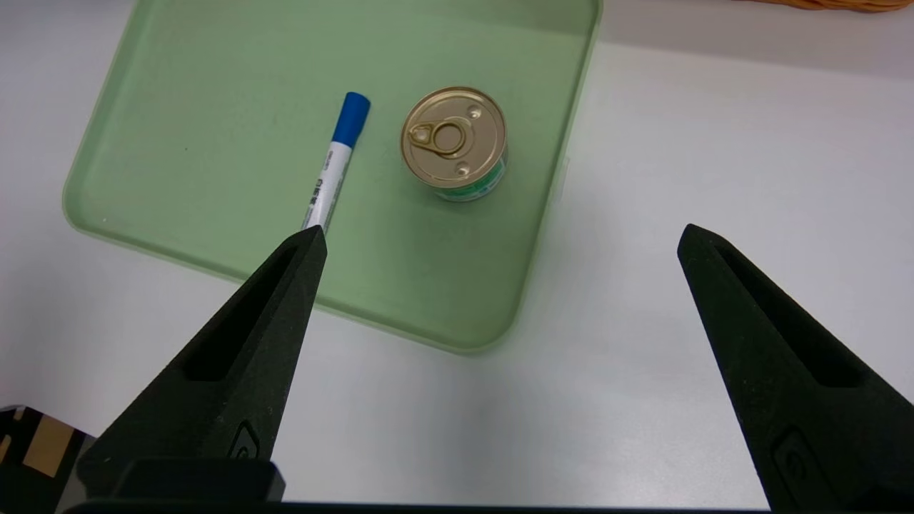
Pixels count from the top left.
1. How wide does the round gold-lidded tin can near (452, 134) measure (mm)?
About 66 mm.
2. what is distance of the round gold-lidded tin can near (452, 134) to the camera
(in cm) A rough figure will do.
28 cm.
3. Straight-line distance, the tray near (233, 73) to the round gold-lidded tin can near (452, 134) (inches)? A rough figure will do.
That's roughly 8 in.
